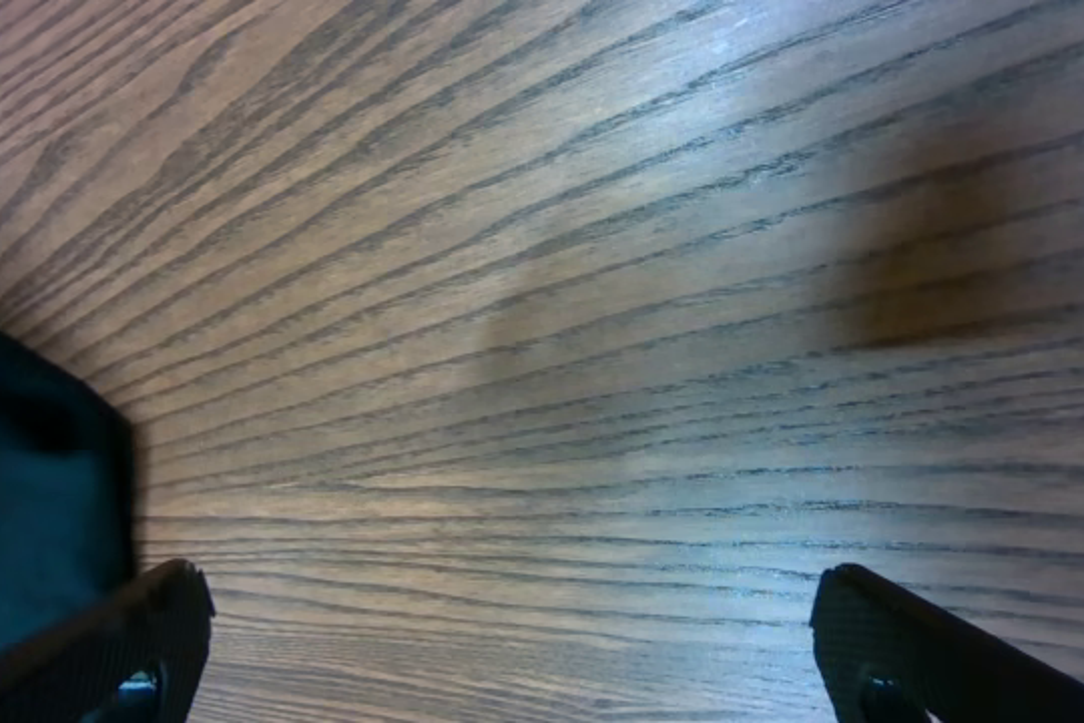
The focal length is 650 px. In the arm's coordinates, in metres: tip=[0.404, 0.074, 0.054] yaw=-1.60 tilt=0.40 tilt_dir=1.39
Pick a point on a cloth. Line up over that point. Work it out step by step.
Cloth: at (1, 440)
Going straight down, the gripper lands at: (616, 422)
Error right in the image ≈ -0.228 m
Error up in the image ≈ -0.049 m
Image right, in the arm's axes = (cos(yaw), sin(yaw)) = (cos(-1.60), sin(-1.60)) = (-0.029, -1.000)
Image up, in the arm's axes = (-sin(yaw), cos(yaw)) = (1.000, -0.029)
Move = error right × image right + error up × image up = -0.228 × (-0.029, -1.000) + (-0.049) × (1.000, -0.029) = (-0.042, 0.229) m
New position = tip + move = (0.404, 0.074) + (-0.042, 0.229) = (0.362, 0.303) m
Length of the move = √((-0.042)² + 0.229²) = 0.233 m
Already lined up (within 0.02 m)? 0.233 ≥ 0.02, so no
